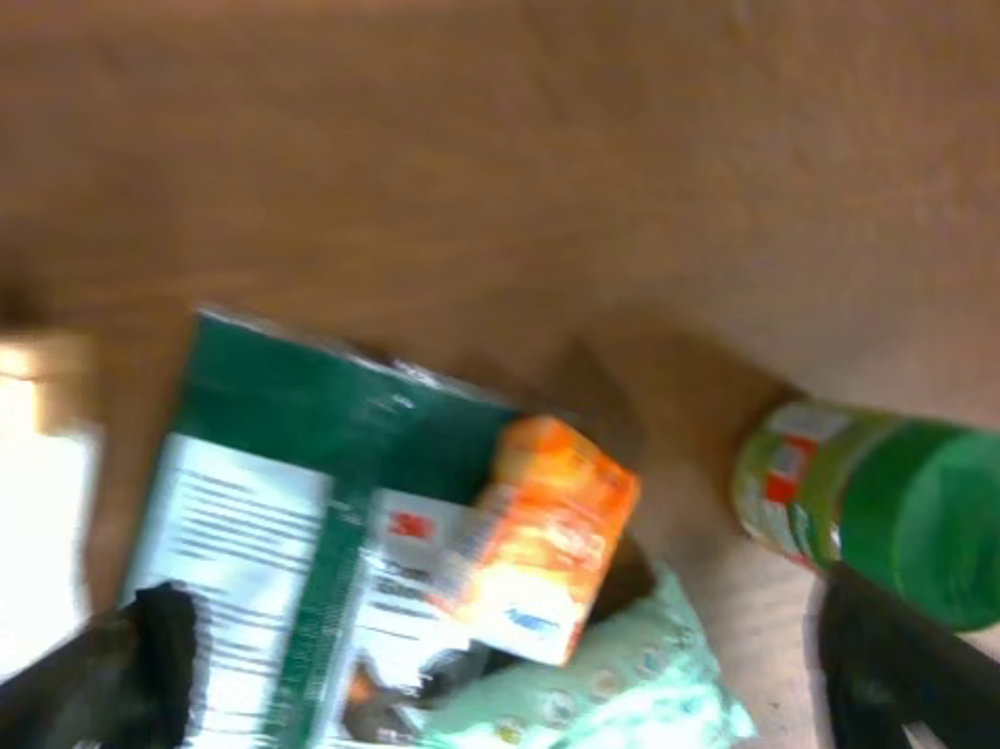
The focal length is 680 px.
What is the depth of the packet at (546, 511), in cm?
23.0
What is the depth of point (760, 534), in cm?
27.3
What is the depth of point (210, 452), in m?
0.23
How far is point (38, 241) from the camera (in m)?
0.21
